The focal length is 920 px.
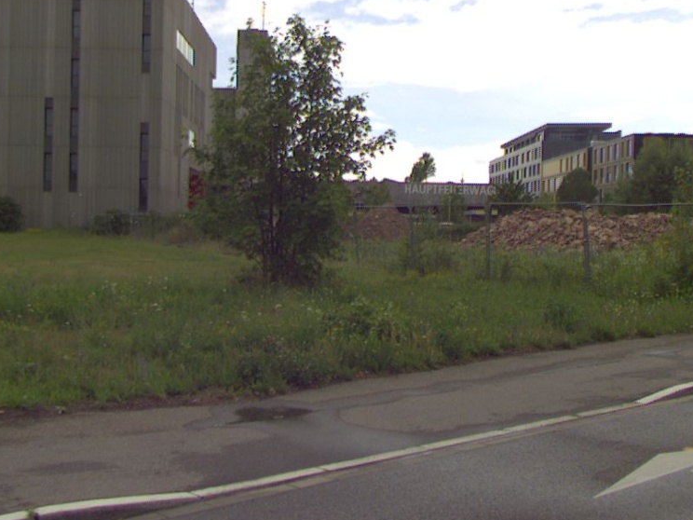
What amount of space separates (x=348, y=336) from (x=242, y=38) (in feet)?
32.5

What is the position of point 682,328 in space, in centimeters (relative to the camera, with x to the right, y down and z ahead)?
(500, 97, 1419)

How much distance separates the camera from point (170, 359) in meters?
8.96

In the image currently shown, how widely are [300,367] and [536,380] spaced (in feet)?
7.97

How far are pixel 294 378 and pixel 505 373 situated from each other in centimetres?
241

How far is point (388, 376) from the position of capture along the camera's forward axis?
938cm

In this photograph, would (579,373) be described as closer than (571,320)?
Yes

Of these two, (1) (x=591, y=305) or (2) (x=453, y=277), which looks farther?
(2) (x=453, y=277)

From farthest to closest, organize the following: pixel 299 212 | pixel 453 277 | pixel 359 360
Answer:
pixel 453 277 > pixel 299 212 > pixel 359 360

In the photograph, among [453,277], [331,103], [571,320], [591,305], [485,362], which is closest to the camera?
[485,362]

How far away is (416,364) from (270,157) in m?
9.06

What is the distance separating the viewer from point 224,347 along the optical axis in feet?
32.2

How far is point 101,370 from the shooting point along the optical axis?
826 cm

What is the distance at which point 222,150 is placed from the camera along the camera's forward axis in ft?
57.6

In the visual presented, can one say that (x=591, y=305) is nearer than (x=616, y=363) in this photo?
No

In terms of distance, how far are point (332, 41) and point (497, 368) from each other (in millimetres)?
9822

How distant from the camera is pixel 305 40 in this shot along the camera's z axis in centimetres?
1770

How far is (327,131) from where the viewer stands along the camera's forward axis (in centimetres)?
1776

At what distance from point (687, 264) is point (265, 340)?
10.2 m

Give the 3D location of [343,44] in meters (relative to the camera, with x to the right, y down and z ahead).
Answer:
(-0.08, -4.21, 18.62)

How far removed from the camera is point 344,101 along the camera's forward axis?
17920mm

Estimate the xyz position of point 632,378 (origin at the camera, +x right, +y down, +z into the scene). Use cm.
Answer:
(292, 116, 966)

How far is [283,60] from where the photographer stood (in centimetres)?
1803
